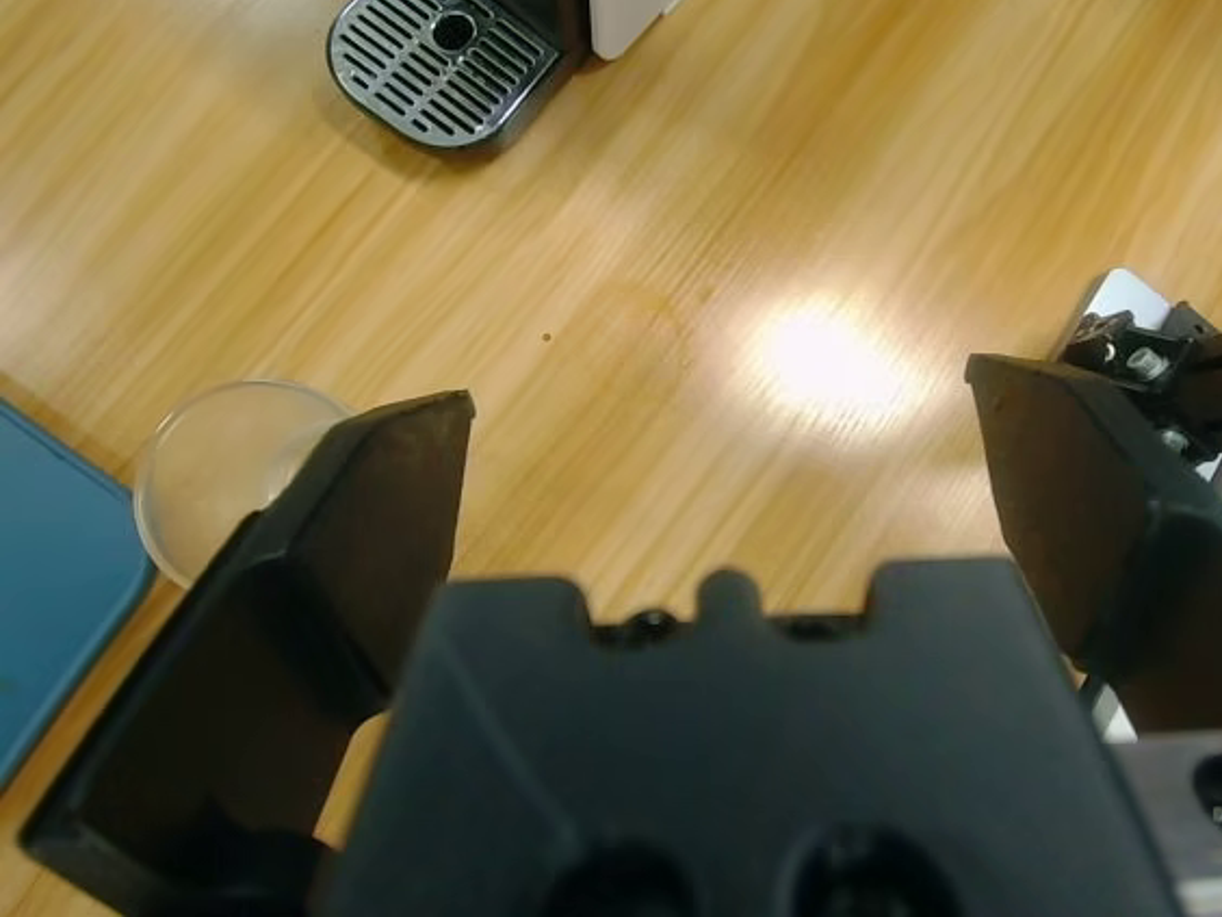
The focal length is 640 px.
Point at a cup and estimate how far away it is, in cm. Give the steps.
Location: (230, 471)
Edges: (141, 539), (294, 382)
Apparent size = √((294 − 141)² + (539 − 382)²) = 219 px
Actual size ≈ 6.7 cm
Depth = focal length × actual size / apparent size = 640 × 6.7 / 219 = 19.6 cm
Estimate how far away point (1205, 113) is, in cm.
37.4
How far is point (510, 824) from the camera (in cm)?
4.2
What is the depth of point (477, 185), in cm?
30.4
